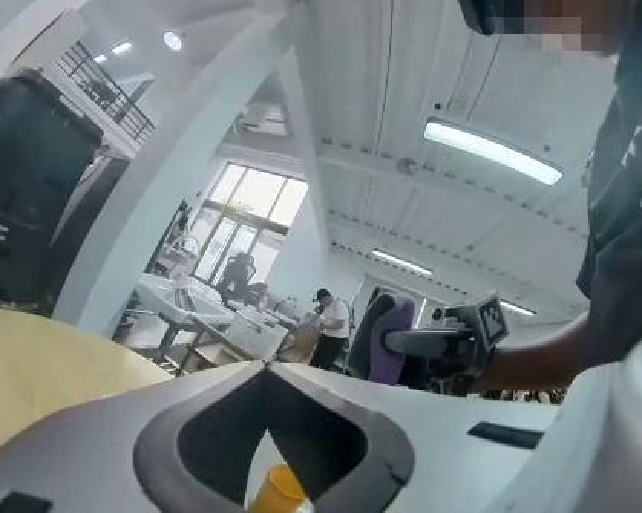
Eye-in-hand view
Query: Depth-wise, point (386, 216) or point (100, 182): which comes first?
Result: Point (100, 182) is closer to the camera.
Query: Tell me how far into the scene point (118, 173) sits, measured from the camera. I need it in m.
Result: Depth: 0.98 metres.
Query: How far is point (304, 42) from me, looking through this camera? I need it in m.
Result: About 1.35 metres from the camera.
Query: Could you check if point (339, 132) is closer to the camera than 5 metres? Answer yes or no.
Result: yes
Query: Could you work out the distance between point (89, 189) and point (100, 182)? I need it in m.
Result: My estimate is 0.09 metres.
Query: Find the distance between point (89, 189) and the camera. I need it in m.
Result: I'd estimate 0.92 metres.
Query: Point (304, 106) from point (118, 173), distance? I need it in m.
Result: ~1.64 metres
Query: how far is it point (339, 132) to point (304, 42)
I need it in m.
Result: Around 1.11 metres, point to point.
